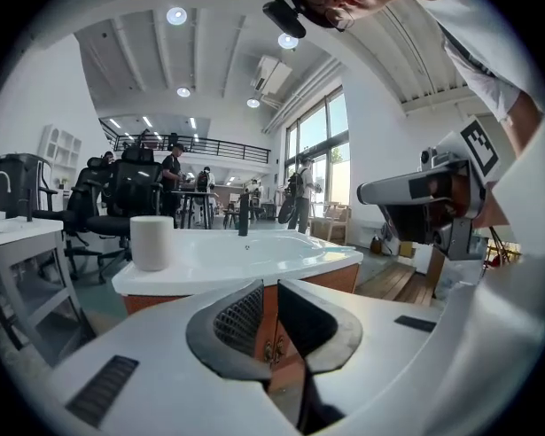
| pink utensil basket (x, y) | Not visible. |
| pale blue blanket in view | No. |
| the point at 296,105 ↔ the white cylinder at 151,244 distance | 640 centimeters. |
